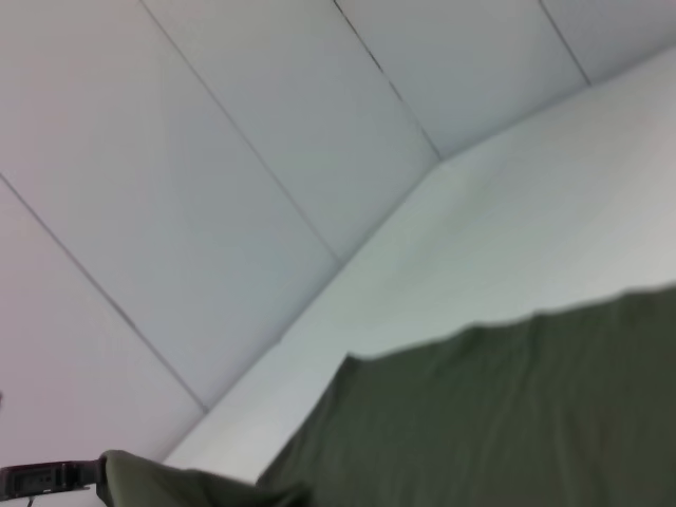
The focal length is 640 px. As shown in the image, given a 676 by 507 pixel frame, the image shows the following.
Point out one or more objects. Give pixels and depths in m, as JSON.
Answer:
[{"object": "dark olive-green cotton shirt", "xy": [496, 411], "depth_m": 0.503}, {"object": "pale white tabletop", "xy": [528, 231], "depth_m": 0.768}]

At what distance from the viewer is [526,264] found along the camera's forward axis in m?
0.692

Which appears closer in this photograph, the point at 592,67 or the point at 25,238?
the point at 25,238

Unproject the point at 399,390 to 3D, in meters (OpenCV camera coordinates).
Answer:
(0.056, 0.134, 0.640)

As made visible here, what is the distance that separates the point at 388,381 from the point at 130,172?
1.959 feet

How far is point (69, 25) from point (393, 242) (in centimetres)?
63.6

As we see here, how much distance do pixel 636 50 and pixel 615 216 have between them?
1.804 ft

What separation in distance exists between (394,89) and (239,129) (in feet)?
1.307

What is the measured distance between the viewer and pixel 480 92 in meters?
1.280

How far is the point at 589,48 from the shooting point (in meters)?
1.104

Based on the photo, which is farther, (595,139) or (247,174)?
(247,174)

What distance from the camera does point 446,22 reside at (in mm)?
1231

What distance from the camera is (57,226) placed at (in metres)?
0.955

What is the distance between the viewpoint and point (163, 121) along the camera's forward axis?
3.555 feet

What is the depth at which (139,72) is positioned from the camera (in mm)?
1073

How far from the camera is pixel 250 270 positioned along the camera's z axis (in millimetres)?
1132

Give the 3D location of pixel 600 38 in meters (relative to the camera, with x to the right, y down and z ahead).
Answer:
(0.430, -0.366, 1.084)

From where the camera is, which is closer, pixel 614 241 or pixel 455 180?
pixel 614 241
